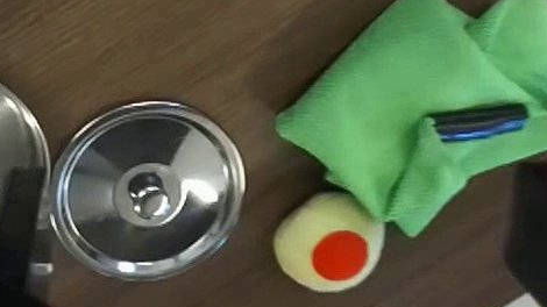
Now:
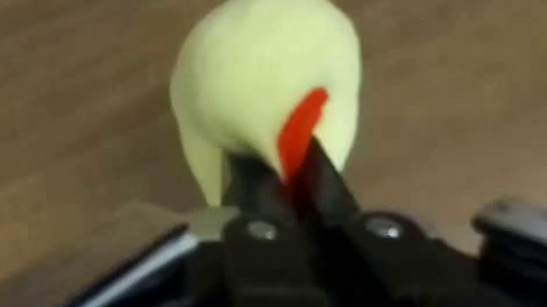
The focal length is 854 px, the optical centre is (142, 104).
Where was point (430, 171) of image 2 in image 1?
out of view
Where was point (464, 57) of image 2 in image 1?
out of view
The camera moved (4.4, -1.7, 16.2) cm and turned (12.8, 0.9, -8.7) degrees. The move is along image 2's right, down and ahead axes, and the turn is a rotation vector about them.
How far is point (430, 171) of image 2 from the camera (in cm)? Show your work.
In image 1: out of view, so can't triangulate
Estimated depth ~ 25.9 cm
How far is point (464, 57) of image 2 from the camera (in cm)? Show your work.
In image 1: out of view, so can't triangulate
Estimated depth ~ 25.4 cm
